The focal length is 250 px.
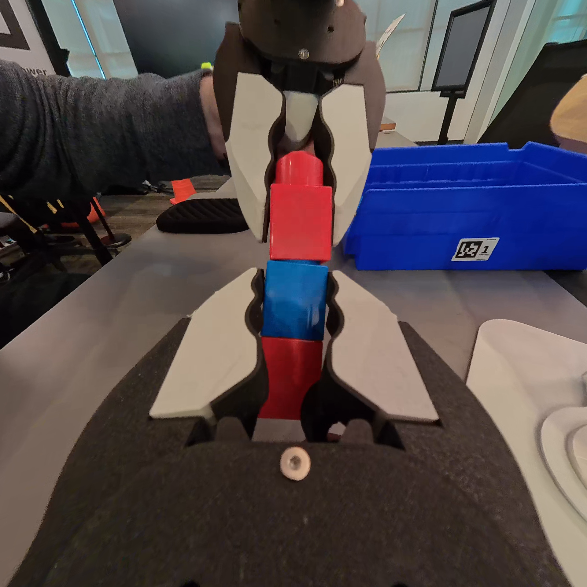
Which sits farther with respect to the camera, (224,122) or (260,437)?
(260,437)

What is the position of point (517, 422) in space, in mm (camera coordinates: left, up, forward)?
(-150, -86, 165)

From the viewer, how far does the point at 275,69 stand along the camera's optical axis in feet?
0.458

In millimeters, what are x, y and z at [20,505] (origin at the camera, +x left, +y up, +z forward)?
(162, -126, 146)

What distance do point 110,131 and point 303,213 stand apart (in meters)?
0.246

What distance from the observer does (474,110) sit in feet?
13.225

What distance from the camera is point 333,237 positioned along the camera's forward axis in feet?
0.452

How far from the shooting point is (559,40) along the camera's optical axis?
3.346 m

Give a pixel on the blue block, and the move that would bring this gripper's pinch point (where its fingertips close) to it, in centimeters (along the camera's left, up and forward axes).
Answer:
[293, 298], offset (0.1, -1.3, -1.9)

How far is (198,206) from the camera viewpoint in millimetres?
473

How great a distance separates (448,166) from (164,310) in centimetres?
47.0

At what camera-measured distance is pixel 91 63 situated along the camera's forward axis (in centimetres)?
397.4

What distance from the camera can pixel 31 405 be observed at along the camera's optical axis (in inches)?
7.68

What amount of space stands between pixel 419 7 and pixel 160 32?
11.325ft

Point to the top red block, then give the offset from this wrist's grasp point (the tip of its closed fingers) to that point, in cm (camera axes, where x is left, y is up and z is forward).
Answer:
(300, 219), offset (-0.3, 2.7, -1.7)

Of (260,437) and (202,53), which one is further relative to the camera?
(202,53)

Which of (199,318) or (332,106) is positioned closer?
(199,318)

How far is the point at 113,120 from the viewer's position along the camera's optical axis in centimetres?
23.6

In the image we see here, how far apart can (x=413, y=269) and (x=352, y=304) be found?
0.248 meters
